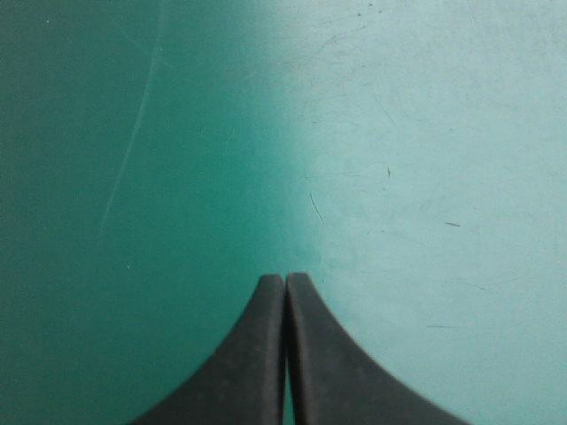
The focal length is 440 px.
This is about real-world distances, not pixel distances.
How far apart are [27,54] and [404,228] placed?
0.333 meters

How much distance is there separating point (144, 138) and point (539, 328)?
28.3 cm

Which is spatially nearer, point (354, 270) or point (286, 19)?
point (354, 270)

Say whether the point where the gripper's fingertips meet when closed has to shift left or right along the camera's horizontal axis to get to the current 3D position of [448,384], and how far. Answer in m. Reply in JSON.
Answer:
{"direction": "right", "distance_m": 0.091}

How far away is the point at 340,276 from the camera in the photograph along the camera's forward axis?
0.271 meters

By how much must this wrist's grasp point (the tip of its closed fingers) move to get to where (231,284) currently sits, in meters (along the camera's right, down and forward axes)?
(-0.032, 0.028, 0.157)

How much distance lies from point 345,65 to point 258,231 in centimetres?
14.3

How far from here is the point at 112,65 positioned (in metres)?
0.355

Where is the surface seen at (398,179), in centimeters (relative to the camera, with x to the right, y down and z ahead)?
(7.9, -0.8, 29.2)

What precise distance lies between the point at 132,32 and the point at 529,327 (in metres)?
0.355

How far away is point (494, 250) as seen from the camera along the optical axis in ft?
0.877

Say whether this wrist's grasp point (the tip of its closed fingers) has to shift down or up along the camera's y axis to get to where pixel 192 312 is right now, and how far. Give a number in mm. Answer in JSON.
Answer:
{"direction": "down", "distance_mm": 45}

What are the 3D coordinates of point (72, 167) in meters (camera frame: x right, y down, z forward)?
(-0.152, -0.017, 0.322)

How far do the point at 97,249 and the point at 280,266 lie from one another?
12.5 centimetres

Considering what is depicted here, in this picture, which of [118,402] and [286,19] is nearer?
[118,402]

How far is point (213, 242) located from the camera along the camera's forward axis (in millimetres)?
289

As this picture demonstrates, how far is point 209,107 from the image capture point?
0.330 m

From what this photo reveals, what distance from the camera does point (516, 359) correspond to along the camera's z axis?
24.4 centimetres

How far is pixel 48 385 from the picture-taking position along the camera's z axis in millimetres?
266

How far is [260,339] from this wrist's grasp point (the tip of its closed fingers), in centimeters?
3.7

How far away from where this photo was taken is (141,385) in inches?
10.24

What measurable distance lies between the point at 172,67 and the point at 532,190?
0.271 metres

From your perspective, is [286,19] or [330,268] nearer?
[330,268]

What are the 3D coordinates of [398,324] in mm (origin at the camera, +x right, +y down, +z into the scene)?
(69, 78, 257)

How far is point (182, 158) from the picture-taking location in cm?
31.6
